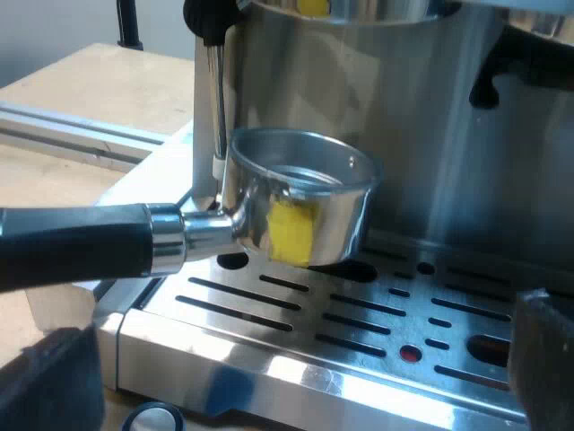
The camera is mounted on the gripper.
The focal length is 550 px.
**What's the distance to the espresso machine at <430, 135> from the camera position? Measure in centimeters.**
30.9 cm

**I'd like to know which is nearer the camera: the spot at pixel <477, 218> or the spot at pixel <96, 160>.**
the spot at pixel <477, 218>

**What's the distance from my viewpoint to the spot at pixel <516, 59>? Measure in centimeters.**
24.7 cm

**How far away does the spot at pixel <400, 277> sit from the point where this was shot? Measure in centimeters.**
31.9 cm

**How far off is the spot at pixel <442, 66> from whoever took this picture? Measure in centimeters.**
28.8 cm

